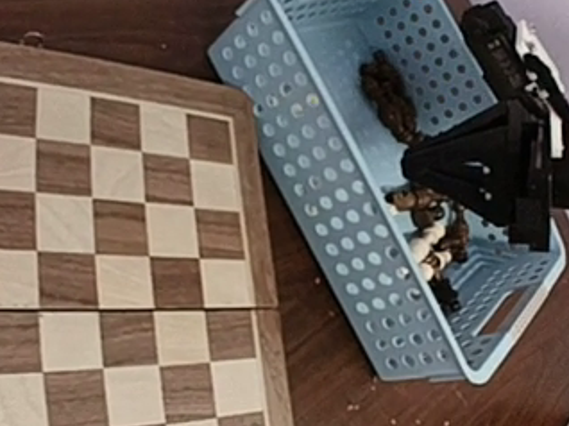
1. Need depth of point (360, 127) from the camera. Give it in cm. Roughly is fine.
49 centimeters
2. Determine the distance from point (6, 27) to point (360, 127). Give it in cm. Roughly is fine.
29 centimeters
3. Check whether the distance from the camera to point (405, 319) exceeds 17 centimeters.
Yep
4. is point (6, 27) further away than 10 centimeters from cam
Yep
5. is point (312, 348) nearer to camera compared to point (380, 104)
Yep
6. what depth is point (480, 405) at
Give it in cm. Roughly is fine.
49 centimeters
